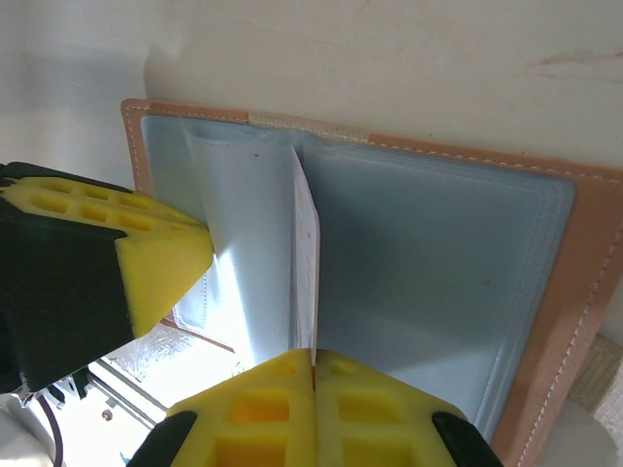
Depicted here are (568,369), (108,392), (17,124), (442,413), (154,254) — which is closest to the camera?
(442,413)

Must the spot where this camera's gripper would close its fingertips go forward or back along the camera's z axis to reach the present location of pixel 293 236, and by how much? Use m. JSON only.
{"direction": "forward", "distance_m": 0.026}

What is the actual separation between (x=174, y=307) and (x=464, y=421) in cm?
15.5

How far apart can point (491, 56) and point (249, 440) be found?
86 millimetres

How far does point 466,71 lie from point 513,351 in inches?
2.68

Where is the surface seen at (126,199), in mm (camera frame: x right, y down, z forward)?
(-68, -12, 141)

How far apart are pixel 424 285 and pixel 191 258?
7.9cm

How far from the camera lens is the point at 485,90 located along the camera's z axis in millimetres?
82

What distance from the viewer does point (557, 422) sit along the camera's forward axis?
0.102 meters

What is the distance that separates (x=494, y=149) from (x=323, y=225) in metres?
0.051

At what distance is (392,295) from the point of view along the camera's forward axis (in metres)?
0.112

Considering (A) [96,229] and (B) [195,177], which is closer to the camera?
(A) [96,229]

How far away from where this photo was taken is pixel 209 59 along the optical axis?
0.391 feet

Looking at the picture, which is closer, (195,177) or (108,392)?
(195,177)

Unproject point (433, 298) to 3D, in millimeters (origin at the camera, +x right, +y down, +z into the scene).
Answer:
(34, 18, 104)

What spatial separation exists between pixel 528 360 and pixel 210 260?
107 millimetres

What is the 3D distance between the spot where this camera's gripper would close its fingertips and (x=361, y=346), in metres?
0.037

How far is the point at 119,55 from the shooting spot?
141mm

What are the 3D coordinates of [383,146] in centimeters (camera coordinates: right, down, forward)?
(1.9, -2.2, 9.8)

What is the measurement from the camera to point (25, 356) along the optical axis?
10.9cm

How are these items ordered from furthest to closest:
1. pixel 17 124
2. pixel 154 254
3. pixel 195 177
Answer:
1. pixel 17 124
2. pixel 195 177
3. pixel 154 254

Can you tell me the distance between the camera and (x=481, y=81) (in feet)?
0.268

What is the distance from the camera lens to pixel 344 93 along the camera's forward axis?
3.92 inches

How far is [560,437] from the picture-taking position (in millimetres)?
104

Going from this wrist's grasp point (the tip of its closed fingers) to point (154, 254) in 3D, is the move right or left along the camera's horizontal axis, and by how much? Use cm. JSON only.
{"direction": "left", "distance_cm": 4.9}

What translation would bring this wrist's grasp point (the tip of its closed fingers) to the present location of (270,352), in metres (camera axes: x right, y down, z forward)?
(-0.017, 0.014, 0.059)

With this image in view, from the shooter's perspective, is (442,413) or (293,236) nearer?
(442,413)
